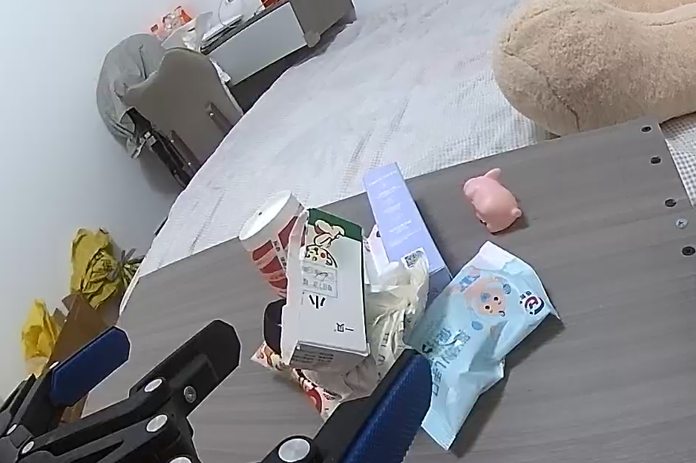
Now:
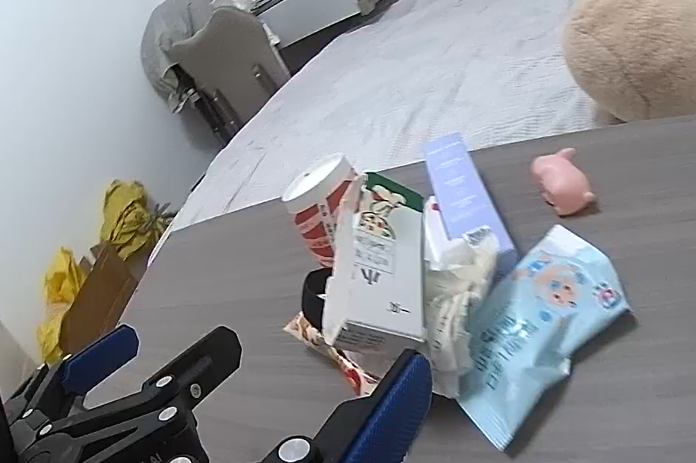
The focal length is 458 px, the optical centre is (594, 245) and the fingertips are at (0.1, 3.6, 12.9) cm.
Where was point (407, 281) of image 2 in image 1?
[350, 303]
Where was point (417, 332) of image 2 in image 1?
[362, 348]
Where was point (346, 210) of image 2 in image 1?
[294, 244]
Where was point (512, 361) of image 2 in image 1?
[449, 368]
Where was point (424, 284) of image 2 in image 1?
[366, 305]
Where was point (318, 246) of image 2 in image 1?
[275, 279]
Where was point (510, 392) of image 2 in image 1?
[450, 396]
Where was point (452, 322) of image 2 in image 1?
[393, 337]
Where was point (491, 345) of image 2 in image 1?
[431, 355]
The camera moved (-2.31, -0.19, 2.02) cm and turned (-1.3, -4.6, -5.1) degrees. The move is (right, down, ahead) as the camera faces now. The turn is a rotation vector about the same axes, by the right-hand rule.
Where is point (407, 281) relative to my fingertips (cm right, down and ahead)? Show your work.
In image 1: (350, 303)
Lens distortion: too large to triangulate
Estimated depth ~ 18.8 cm
Right of the camera ~ -8.2 cm
Down from the camera ~ 1.6 cm
From the fingertips = (right, down, depth) - fingertips = (-8.2, 1.6, 18.8) - (0.1, 3.6, 12.9) = (-8.3, -2.0, 5.9) cm
Between the fingers? no
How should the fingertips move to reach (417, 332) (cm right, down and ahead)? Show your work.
In image 1: (362, 348)
Lens distortion: too large to triangulate
Estimated depth ~ 17.9 cm
Right of the camera ~ -7.4 cm
Down from the camera ~ 3.7 cm
From the fingertips = (right, down, depth) - fingertips = (-7.4, 3.7, 17.9) - (0.1, 3.6, 12.9) = (-7.5, 0.1, 5.0) cm
Between the fingers? no
